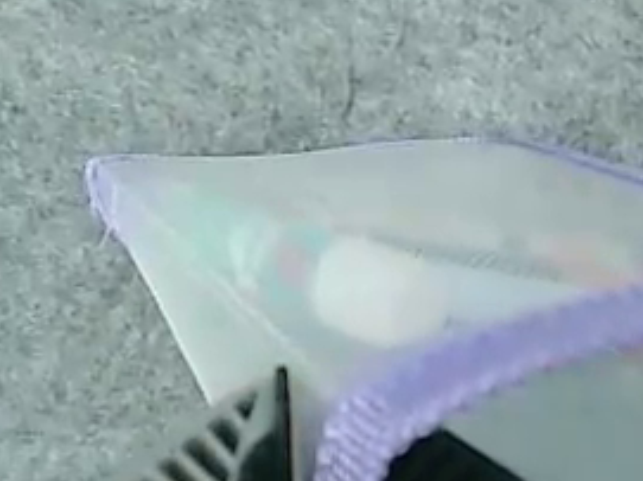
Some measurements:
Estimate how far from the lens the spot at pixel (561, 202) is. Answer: Around 0.305 m.
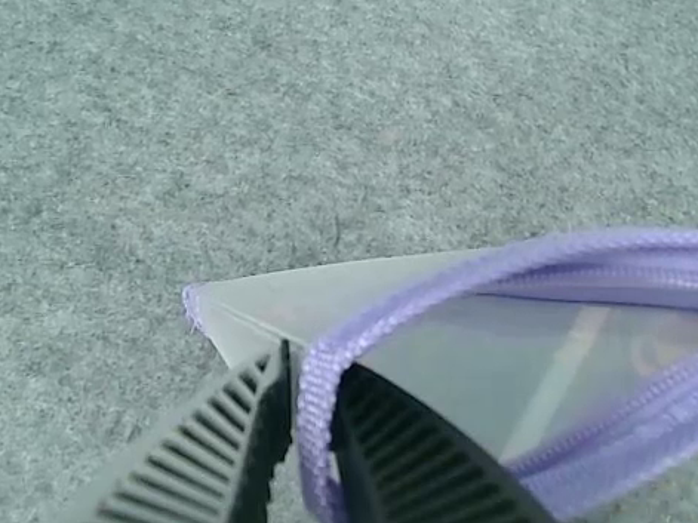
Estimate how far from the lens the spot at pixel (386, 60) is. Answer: Around 0.367 m.
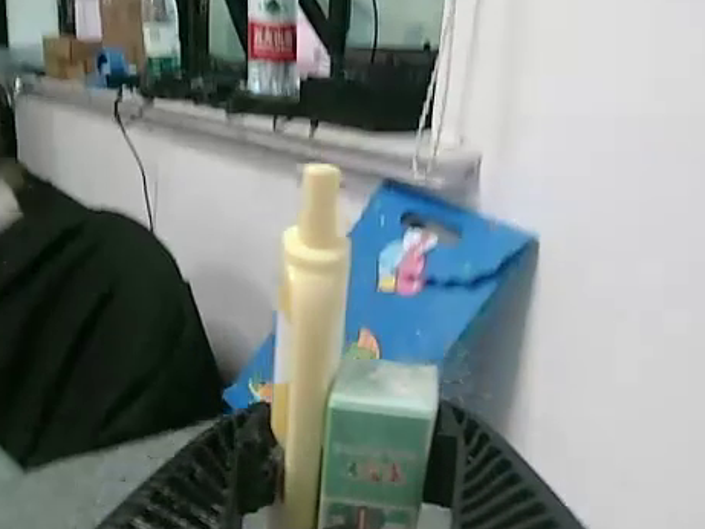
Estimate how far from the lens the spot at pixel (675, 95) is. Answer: Around 0.442 m.
